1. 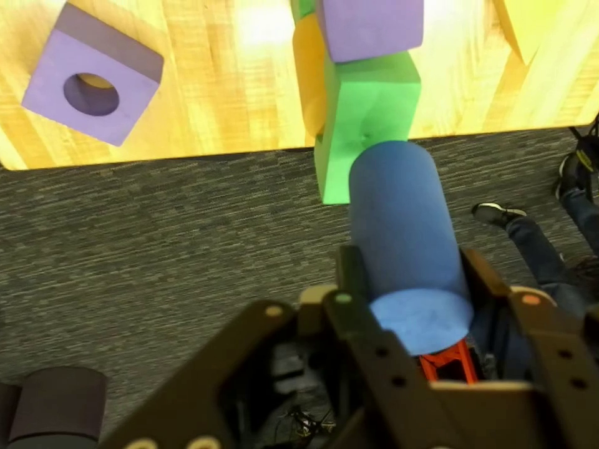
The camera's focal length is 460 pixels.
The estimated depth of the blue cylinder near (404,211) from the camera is 0.168 metres.
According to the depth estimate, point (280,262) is 2.624 metres from the camera.
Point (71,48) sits 0.332 metres from the camera.
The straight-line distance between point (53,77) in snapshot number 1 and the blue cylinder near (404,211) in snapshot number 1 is 0.301 metres.
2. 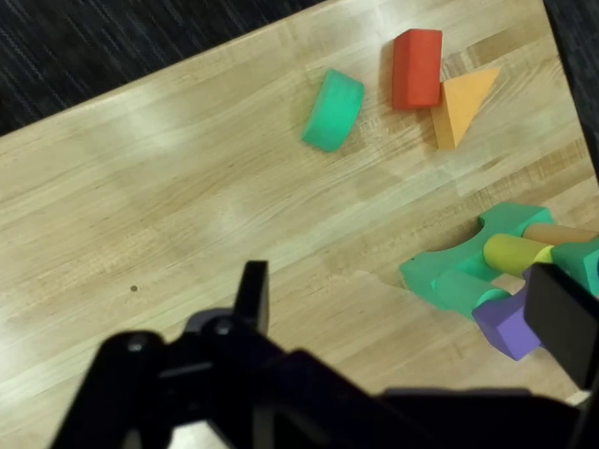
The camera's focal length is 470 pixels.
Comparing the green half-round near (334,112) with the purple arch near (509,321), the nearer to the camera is the purple arch.
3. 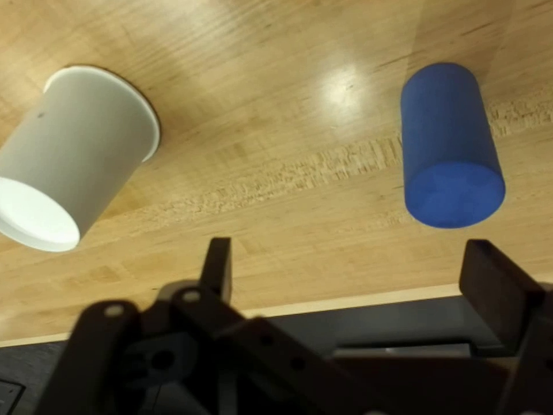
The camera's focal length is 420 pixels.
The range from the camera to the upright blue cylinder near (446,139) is 0.166 metres.
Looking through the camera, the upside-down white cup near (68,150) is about 0.216 metres away.
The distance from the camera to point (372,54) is 0.212 metres.
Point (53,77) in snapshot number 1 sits 0.347 metres from the camera.
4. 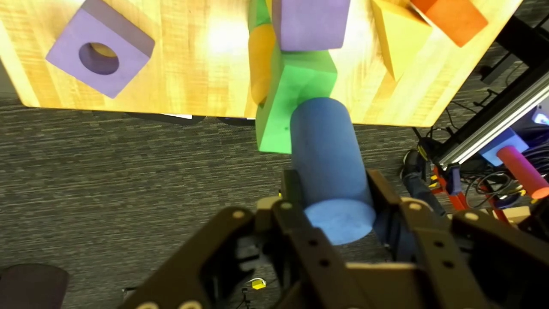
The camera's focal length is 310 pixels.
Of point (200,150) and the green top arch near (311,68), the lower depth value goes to the green top arch near (311,68).
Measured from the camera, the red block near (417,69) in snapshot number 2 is 0.477 metres away.
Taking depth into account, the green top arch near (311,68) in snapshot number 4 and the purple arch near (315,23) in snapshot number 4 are 0.030 metres apart.
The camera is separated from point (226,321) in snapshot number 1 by 3.100 metres.
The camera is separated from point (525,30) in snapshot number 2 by 0.545 metres.
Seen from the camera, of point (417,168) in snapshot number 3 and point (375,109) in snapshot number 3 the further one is point (375,109) in snapshot number 3.
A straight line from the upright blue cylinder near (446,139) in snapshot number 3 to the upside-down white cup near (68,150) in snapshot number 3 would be 0.181 metres long.
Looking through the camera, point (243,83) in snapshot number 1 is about 0.406 metres away.
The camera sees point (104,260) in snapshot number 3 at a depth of 0.406 metres.
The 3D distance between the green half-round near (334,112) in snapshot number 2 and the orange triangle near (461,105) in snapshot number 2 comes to 0.141 metres.
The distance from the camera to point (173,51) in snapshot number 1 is 0.377 metres.
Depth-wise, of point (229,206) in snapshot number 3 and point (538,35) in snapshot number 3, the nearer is point (538,35) in snapshot number 3.
